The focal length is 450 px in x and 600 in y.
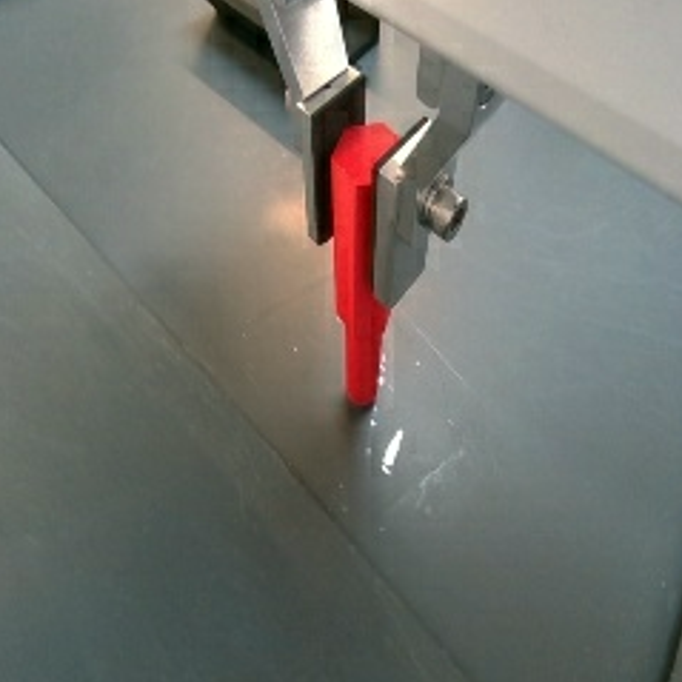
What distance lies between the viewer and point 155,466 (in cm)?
14.9

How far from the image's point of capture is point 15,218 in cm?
21.6

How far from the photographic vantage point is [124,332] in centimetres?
19.6

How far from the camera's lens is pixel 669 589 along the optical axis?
17.8 centimetres

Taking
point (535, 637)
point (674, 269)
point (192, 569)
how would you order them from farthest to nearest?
point (674, 269), point (535, 637), point (192, 569)

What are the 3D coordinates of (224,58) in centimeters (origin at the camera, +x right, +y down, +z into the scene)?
(-8.6, -15.7, 32.6)

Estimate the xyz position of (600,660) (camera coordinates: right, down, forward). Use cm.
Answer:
(9.8, 9.1, 16.7)

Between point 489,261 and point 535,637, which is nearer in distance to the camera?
point 535,637

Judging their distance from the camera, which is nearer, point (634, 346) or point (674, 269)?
point (634, 346)

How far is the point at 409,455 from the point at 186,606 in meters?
0.110

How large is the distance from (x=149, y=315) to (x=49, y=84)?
193mm

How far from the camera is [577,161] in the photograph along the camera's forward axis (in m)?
0.283

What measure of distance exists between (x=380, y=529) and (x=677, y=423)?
14.7cm

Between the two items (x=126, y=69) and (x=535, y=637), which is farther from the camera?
(x=126, y=69)

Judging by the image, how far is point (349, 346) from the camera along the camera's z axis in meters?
0.182

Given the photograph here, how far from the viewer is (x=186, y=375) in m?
0.197

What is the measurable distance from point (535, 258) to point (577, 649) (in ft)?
0.487

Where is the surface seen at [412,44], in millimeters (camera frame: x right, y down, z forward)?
(54, -170, 336)

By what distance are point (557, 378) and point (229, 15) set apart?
0.305 meters

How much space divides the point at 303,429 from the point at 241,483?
45 mm

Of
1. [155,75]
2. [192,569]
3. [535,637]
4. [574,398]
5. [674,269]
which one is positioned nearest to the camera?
[192,569]

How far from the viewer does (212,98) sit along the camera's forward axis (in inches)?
12.04

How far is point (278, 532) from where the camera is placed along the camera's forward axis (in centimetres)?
15.8
